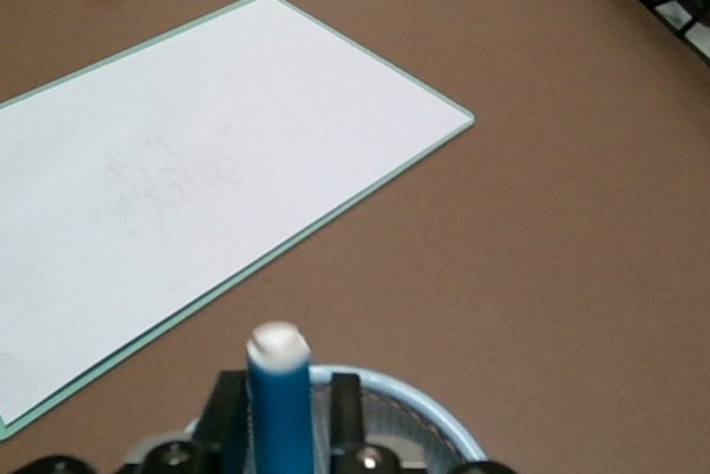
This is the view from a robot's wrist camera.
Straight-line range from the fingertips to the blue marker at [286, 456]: 30 millimeters.
